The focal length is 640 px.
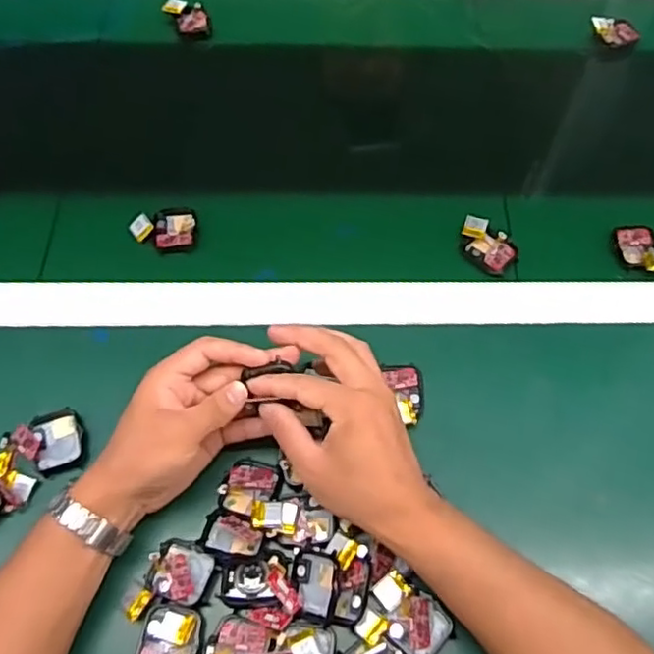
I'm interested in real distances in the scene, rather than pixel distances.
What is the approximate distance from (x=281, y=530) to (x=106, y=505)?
0.11 metres

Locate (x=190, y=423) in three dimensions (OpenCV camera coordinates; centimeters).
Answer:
(-8.6, 6.2, 41.1)

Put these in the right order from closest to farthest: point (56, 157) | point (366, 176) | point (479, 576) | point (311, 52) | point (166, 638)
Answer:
point (479, 576), point (166, 638), point (311, 52), point (366, 176), point (56, 157)

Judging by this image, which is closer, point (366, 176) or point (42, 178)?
point (366, 176)

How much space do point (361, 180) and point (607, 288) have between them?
33.29 inches

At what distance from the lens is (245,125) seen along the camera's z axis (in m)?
1.29

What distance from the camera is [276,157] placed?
1328mm

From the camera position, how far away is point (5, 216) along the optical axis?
580 millimetres

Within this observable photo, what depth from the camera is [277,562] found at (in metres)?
0.43

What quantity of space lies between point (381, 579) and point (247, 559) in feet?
0.30

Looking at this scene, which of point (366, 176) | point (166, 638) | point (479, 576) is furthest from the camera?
point (366, 176)

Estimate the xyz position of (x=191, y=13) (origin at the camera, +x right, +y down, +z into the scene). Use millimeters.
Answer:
(-141, -329, 693)

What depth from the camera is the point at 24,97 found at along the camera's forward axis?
4.501ft

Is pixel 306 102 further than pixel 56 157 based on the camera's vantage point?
No

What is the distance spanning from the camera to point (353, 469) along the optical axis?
0.38 metres

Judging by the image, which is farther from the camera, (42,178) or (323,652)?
(42,178)

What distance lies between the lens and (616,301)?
53.4 centimetres

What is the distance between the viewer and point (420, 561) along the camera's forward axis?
379 mm

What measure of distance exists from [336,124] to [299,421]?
981 millimetres

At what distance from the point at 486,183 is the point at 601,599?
3.013ft

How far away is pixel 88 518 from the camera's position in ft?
1.32

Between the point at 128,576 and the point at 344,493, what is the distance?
16.3cm

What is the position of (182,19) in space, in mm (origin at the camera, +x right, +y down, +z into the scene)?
(-150, -321, 690)
